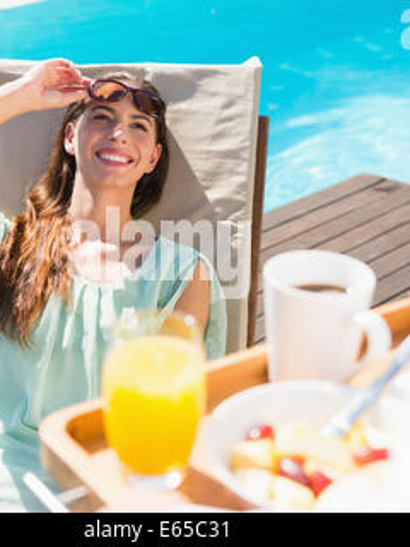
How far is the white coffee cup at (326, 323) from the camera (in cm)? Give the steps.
Edges: (325, 250), (325, 381)
Actual size ≈ 16.0 cm
Size in pixels = 381 - 250 = 131 px
Focal length ≈ 760 px
Depth = focal length · actual size / size in pixels = 760 · 16.0 / 131 = 92.8 cm
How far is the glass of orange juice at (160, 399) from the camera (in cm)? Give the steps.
Edges: (162, 309), (162, 488)
Actual size ≈ 20.3 cm
Size in pixels = 488 - 309 = 179 px
Depth = focal length · actual size / size in pixels = 760 · 20.3 / 179 = 86.2 cm
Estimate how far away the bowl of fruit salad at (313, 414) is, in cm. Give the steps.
Edges: (201, 462), (351, 387)
Actual size ≈ 19.0 cm
Size in pixels = √((351 - 201)² + (462 - 387)²) = 168 px
Depth = focal length · actual size / size in pixels = 760 · 19.0 / 168 = 86.0 cm
